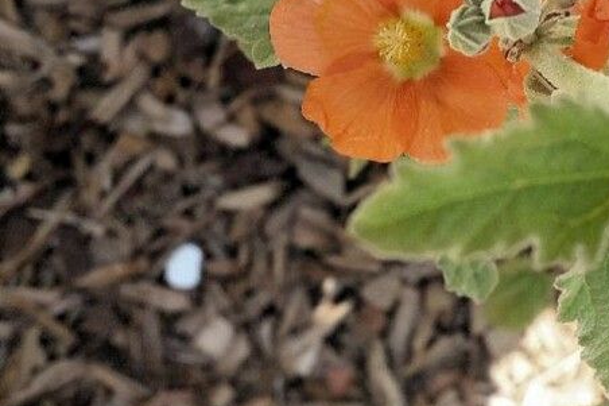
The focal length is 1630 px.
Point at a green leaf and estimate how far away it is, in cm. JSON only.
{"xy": [509, 192], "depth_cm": 18.9}
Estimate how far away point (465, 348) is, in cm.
41.4
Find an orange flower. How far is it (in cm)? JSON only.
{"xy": [391, 41], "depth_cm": 24.8}
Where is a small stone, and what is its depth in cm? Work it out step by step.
Pixel: (185, 267)
Endpoints: (178, 289), (191, 243)
Size in the image = sqrt((191 - 178)^2 + (289 - 243)^2) = 48 px
Real size ≈ 1.2 cm
Depth = focal length * real size / size in the image = 1630 * 1.2 / 48 = 40.8 cm
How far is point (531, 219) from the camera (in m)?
0.191
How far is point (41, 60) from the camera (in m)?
0.398
